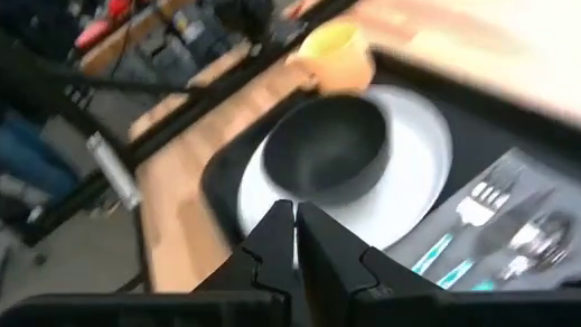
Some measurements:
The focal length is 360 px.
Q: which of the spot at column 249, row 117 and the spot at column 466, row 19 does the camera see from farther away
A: The spot at column 249, row 117.
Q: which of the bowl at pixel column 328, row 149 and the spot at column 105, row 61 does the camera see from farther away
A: The spot at column 105, row 61.
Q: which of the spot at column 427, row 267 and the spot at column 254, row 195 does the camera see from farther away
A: The spot at column 254, row 195.
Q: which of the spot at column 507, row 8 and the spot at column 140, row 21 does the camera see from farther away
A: The spot at column 140, row 21.
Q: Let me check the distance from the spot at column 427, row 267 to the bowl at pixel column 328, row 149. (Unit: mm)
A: 187 mm.
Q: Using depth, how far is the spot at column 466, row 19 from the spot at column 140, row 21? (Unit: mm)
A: 1321 mm.
